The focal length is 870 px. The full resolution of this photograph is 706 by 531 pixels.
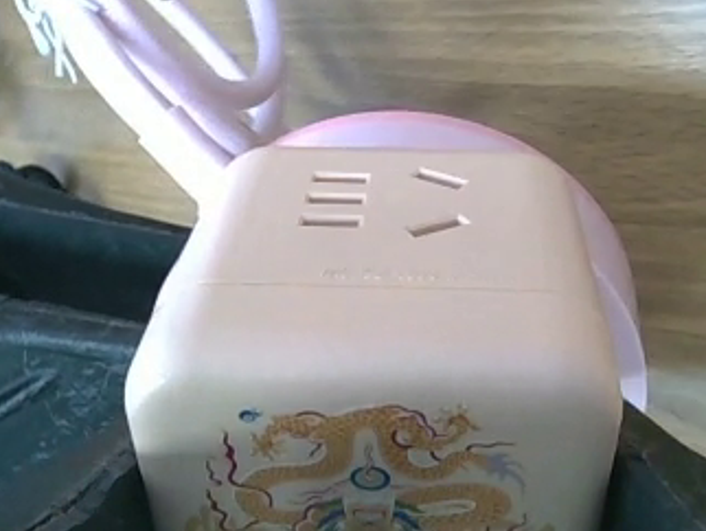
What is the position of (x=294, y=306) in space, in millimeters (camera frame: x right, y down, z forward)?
(-7, 5, 102)

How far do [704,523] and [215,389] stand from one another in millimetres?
52

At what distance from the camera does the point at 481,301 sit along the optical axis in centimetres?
10.2

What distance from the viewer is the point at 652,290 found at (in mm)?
213

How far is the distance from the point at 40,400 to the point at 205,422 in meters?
0.088

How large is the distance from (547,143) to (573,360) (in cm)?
13.7

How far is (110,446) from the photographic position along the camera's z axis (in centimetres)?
11.2

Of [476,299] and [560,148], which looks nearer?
[476,299]

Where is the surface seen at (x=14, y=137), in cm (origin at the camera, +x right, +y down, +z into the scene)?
(-16.2, -6.2, 43.1)

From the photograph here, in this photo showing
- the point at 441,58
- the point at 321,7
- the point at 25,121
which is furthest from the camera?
the point at 25,121

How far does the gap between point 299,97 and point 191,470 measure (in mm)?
197

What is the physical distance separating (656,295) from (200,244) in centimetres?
13.6

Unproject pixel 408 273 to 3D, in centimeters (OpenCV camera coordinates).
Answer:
(0.7, 0.1, 10.6)

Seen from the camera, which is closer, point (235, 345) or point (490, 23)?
point (235, 345)

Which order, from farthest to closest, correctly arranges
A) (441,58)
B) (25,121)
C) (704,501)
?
(25,121)
(441,58)
(704,501)

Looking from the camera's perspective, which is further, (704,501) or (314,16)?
(314,16)

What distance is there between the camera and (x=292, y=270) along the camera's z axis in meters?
0.108

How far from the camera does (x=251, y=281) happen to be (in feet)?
0.351

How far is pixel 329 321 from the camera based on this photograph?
0.326ft

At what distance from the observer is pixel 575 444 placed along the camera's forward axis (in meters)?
0.095

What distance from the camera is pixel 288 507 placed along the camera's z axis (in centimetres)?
10.2

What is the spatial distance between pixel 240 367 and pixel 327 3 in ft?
0.616

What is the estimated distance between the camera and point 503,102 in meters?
0.228
